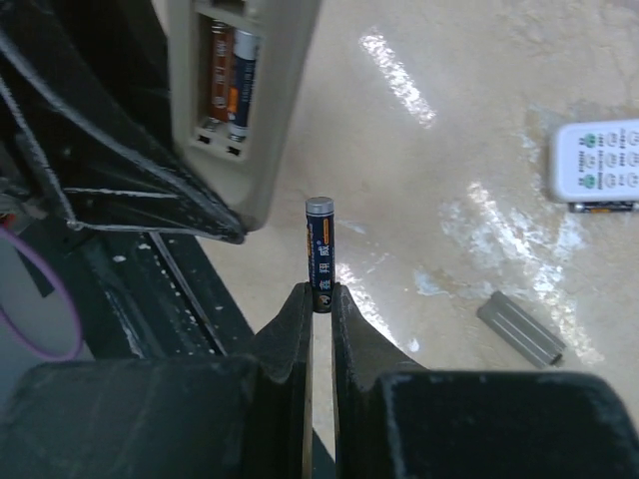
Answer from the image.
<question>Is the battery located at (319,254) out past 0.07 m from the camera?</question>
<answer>Yes.</answer>
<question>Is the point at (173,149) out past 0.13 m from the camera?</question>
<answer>Yes.</answer>
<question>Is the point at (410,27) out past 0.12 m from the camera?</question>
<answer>Yes.</answer>
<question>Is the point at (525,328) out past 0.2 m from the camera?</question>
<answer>Yes.</answer>
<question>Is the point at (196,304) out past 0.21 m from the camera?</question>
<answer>Yes.</answer>
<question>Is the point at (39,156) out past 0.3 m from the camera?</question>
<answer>No.</answer>
